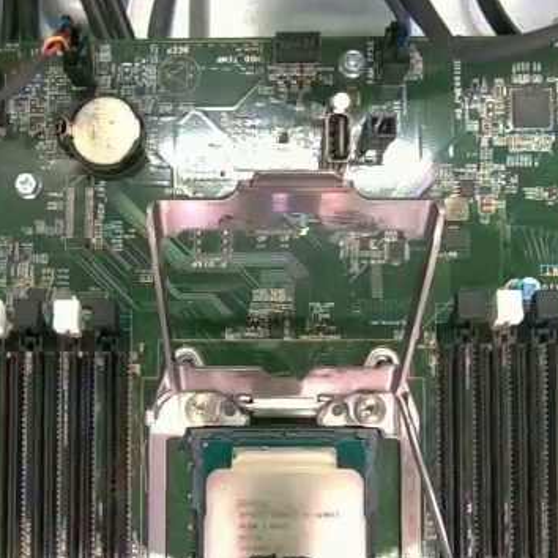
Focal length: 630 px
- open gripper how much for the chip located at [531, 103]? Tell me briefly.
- Close to 12 mm.
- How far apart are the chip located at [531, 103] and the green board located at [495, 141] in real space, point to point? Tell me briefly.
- Close to 15 mm.
